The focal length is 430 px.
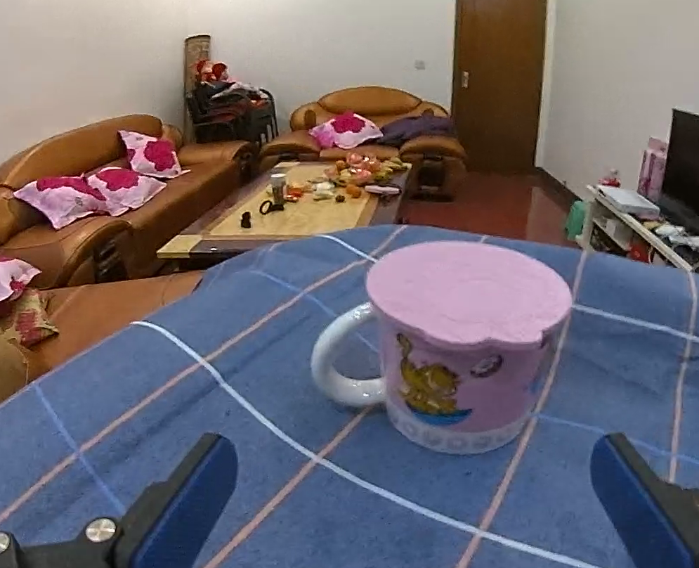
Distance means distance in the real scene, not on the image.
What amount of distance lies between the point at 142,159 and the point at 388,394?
2829mm

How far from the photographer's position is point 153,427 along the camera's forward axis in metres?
0.204

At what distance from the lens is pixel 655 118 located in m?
1.890

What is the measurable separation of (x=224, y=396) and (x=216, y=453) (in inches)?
5.56

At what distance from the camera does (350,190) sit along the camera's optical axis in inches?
71.52

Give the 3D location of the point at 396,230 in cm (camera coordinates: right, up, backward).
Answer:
(4.4, 5.2, -41.0)

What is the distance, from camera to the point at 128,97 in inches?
121.96

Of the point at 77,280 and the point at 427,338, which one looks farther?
the point at 77,280

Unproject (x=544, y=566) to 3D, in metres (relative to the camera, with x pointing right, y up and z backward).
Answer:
(0.078, -0.119, -0.139)

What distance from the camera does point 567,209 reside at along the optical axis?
10.398 feet

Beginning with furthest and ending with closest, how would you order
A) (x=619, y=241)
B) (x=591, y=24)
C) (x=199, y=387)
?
(x=591, y=24)
(x=619, y=241)
(x=199, y=387)

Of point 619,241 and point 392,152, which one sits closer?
point 619,241

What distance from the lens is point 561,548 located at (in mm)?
145

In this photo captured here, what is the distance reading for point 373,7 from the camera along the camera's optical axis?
11.562 feet

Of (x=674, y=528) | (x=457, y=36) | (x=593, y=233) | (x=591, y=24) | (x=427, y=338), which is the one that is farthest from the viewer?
(x=457, y=36)

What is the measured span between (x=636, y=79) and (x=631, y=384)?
108.47 inches

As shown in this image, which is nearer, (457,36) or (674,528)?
(674,528)

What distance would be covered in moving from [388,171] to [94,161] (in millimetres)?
1886

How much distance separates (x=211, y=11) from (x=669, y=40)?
4.057 m

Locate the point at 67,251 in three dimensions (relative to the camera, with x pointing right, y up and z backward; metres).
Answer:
(-1.151, 0.151, -1.474)

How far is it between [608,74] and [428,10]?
6.216 feet

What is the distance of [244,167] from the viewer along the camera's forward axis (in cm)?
323.6

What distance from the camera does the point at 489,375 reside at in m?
0.178
